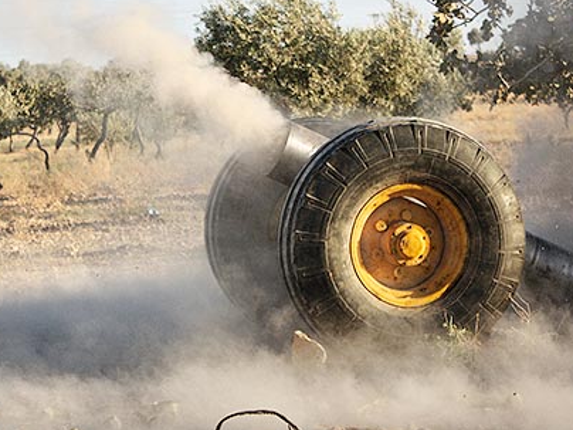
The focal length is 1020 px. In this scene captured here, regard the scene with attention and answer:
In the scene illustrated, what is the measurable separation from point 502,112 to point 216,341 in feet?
167

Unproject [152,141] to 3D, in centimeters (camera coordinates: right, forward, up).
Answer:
(-592, 4520, 326)

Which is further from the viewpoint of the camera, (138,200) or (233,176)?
(138,200)

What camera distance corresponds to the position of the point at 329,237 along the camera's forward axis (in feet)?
20.2

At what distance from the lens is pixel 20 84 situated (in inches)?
1603

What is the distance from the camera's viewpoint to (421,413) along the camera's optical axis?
5.93m

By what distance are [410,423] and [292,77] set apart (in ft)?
64.5

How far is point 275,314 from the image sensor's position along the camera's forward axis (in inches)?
263

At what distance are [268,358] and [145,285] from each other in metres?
3.62

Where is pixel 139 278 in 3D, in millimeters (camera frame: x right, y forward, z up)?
(-1522, 10606, -662)

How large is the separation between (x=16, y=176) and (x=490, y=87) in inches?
806

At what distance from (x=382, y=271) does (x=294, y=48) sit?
19317 millimetres

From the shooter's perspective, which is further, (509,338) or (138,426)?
(509,338)

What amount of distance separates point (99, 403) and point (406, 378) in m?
1.85

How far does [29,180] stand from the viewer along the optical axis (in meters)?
28.9

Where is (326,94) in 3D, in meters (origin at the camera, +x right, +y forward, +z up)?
(0.99, 25.04, 2.94)

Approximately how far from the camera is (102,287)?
33.5 ft

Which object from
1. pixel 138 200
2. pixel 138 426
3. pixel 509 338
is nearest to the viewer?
pixel 138 426

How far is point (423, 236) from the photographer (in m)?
6.47

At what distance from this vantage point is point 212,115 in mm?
7065

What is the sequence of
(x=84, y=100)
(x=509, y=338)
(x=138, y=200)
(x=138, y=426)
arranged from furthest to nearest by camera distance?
(x=84, y=100), (x=138, y=200), (x=509, y=338), (x=138, y=426)

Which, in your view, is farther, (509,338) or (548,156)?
(548,156)

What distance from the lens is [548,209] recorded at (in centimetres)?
1100
